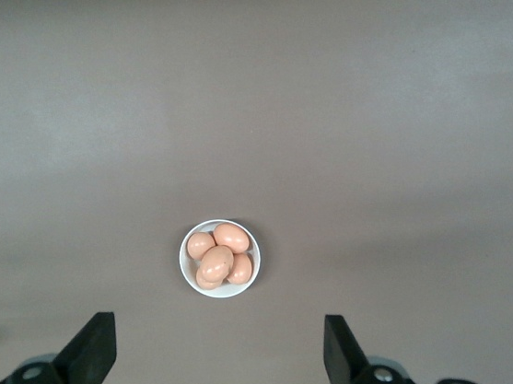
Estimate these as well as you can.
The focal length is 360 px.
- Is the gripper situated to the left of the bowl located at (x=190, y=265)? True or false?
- False.
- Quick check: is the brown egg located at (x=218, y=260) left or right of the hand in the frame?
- Left.
